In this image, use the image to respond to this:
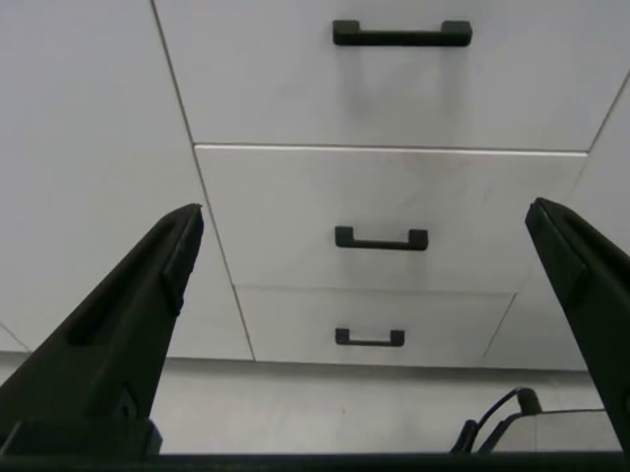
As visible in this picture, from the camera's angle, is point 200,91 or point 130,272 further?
point 200,91

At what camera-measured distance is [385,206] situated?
0.440 metres

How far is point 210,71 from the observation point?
1.159 feet

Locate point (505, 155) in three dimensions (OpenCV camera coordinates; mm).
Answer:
(177, -75, 391)

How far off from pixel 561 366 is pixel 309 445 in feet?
1.371

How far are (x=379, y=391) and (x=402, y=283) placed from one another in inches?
11.49

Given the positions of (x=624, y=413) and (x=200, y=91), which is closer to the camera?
(x=624, y=413)

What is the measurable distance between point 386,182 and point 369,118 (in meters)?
0.072

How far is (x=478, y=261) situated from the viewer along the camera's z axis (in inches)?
19.35

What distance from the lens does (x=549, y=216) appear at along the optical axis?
0.375 ft

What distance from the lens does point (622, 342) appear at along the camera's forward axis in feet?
0.278

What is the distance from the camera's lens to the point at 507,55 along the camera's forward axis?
0.331 metres

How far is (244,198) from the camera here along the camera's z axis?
44.1cm

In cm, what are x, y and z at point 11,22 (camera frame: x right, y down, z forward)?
(-22.7, -16.0, 33.9)

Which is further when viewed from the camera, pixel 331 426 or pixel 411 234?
pixel 331 426

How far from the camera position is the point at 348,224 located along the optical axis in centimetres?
45.9

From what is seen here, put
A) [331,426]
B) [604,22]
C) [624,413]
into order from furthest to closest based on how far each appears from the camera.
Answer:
[331,426] → [604,22] → [624,413]

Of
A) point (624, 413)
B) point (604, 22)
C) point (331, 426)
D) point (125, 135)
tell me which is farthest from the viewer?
point (331, 426)

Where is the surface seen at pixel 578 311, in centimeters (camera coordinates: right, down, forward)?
(6.5, 1.9, 10.2)

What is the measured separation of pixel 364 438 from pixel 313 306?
280mm

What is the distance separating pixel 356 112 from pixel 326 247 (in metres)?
0.167

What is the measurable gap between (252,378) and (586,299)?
2.340 feet

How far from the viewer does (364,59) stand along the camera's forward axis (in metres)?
0.338
